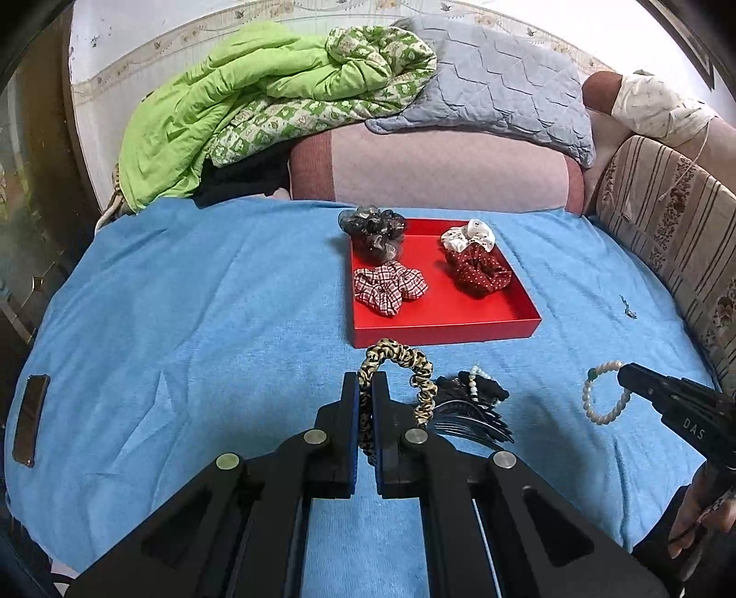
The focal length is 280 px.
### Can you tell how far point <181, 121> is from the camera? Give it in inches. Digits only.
17.1

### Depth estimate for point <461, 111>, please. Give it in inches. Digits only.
19.0

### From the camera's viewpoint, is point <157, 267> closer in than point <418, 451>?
no

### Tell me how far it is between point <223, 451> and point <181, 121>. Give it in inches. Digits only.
26.1

